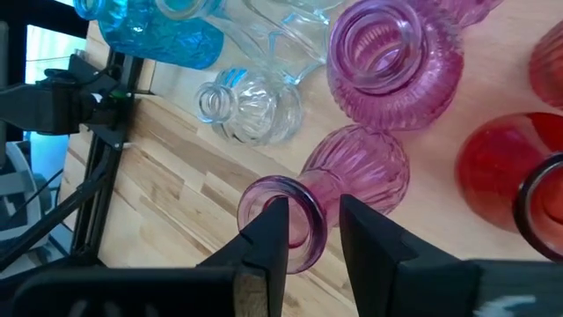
Listing them right to left as the camera sees them, which should I name first, the blue vase at [182, 43] or the pink vase at [396, 53]?
the pink vase
In image terms, which way, right or left, should the gripper shift to go from the blue vase at [182, 43] over to the faceted red vase at [508, 167]?
right
If a pointer landed on the faceted red vase at [508, 167] when it was meant for the pink vase at [396, 53], which direction would correct it, left or right?
left
Does the pink vase at [396, 53] fall short of being as close to the camera as the blue vase at [182, 43]?
no
Suppose a person claims the blue vase at [182, 43] is farther from the lens than the faceted red vase at [508, 167]. Is that person right or wrong?
right
